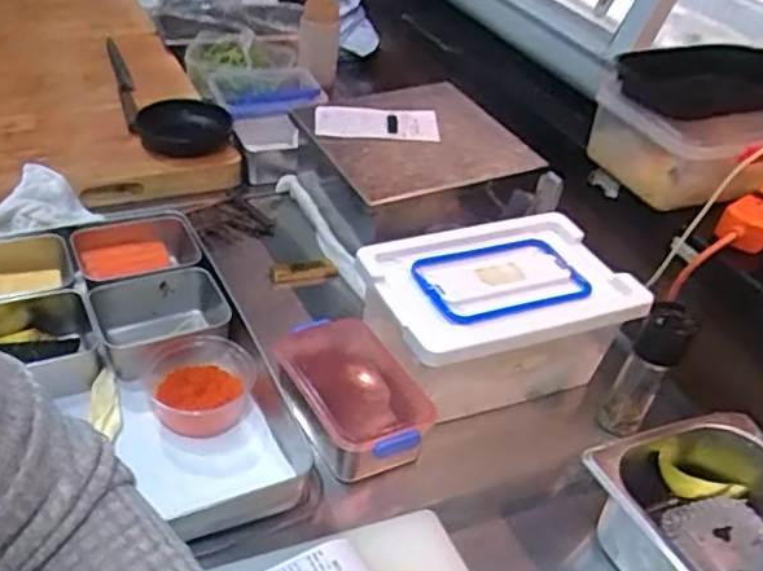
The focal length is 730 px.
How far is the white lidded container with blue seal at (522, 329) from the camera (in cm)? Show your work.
Endpoints: (375, 335), (644, 286)
Physical size: about 29.1 cm
Size in pixels = sqrt((644 - 375)^2 + (335 - 286)^2) = 273 px
Distance from the camera = focal length * physical size / size in pixels = 730 * 29.1 / 273 = 77.8 cm
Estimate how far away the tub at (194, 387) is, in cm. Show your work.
Endpoints: (145, 387), (253, 387)
Physical size: about 10.7 cm
Size in pixels = 253 - 145 = 108 px
Distance from the camera = focal length * physical size / size in pixels = 730 * 10.7 / 108 = 72.3 cm
